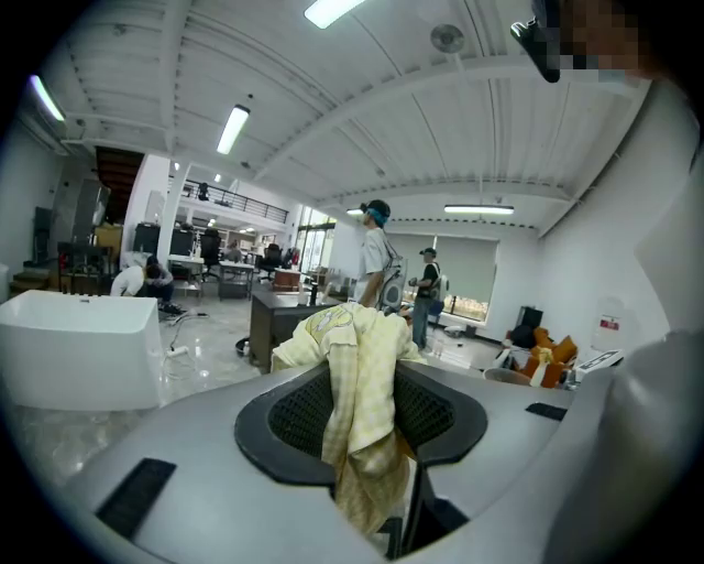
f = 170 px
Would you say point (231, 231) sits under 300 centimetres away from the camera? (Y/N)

N

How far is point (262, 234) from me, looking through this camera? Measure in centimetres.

436.5 centimetres

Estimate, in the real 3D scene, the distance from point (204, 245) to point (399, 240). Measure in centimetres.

504.3 centimetres

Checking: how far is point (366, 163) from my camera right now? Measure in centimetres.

233.8 centimetres

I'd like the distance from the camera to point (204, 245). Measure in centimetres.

281.6 centimetres

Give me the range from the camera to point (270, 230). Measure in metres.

4.366 metres

